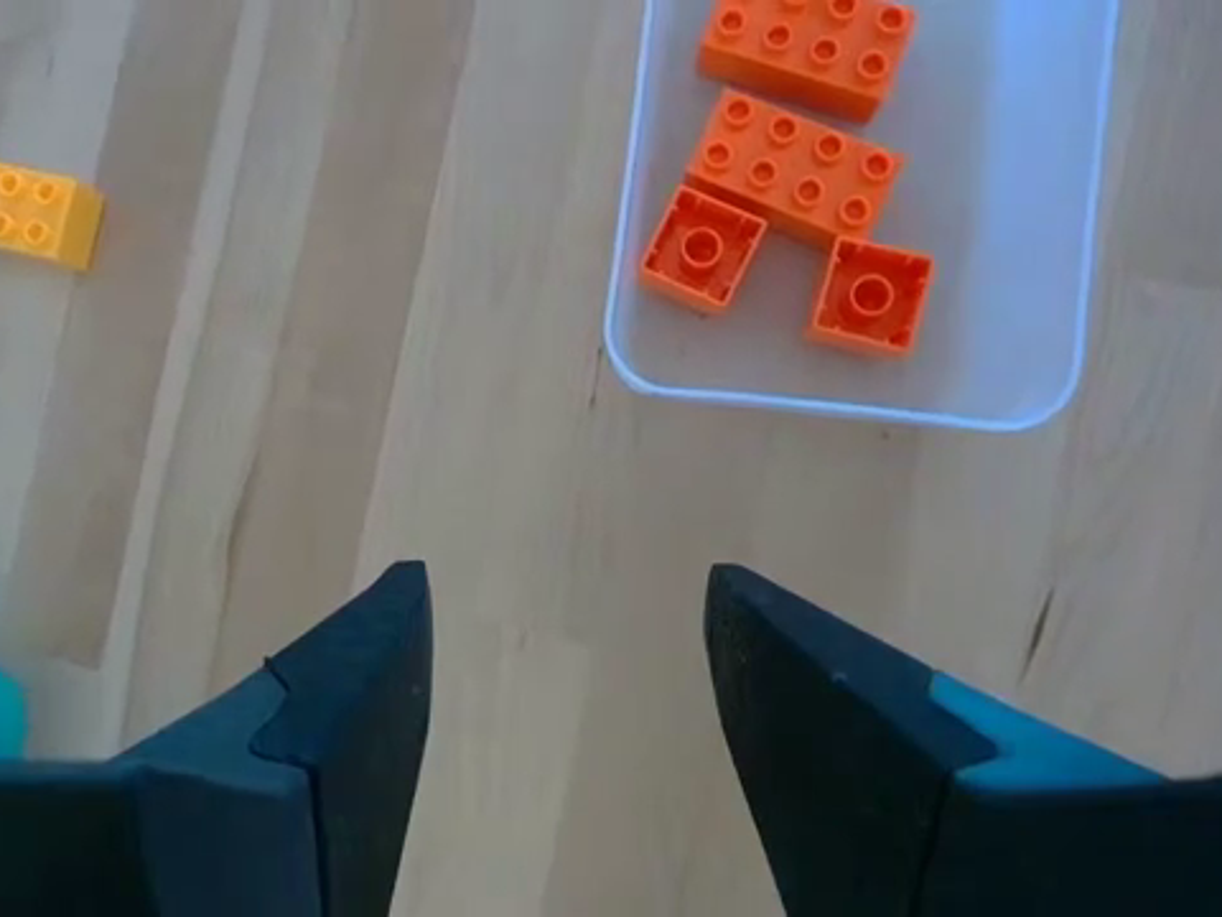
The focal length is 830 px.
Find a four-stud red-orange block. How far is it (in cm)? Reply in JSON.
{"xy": [698, 255], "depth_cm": 28.3}
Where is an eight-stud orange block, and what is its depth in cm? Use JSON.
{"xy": [14, 207], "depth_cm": 31.8}
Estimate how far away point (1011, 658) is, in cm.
27.8
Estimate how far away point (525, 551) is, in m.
0.303
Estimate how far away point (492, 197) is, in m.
0.311
